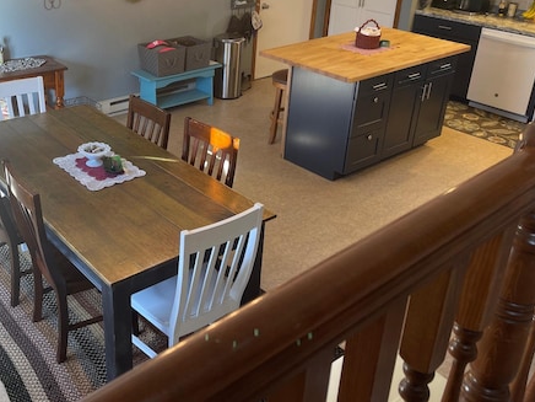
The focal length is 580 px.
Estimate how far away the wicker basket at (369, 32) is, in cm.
464.5
